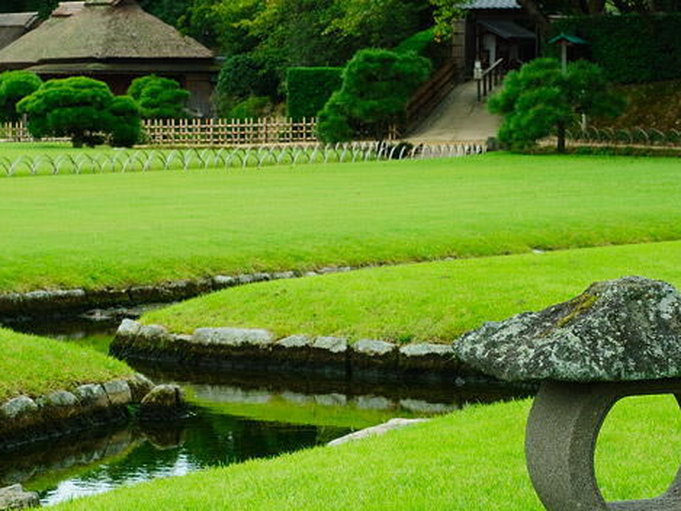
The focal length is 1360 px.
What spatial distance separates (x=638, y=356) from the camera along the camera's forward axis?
4588mm

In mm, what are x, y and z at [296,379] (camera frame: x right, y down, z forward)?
(-440, 1253, 13653)

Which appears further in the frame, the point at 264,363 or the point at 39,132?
the point at 39,132

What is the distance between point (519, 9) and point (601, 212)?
3680 centimetres

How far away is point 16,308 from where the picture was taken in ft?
54.7

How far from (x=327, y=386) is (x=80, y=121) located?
36001 millimetres

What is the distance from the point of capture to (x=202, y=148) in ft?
169

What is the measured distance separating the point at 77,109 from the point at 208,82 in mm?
17138

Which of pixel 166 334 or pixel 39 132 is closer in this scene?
pixel 166 334

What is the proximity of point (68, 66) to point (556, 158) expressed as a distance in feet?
89.7

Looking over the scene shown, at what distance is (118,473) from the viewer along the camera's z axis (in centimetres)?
1021

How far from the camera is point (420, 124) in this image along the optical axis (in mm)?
55285

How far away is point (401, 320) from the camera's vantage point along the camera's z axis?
559 inches

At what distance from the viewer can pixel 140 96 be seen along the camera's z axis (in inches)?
2219

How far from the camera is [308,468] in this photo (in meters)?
8.05

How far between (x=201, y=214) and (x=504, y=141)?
22816 millimetres

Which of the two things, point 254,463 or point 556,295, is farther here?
point 556,295

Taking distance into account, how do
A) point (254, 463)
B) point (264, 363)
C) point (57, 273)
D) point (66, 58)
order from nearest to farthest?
point (254, 463)
point (264, 363)
point (57, 273)
point (66, 58)

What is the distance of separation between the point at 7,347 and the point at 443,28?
118ft

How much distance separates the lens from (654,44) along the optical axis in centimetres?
4883

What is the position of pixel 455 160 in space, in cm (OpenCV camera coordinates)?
(357, -295, 4224)

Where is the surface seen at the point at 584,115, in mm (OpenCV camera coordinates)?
(8566, -4915, 47752)

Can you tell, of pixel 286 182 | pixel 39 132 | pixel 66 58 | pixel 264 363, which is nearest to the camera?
pixel 264 363
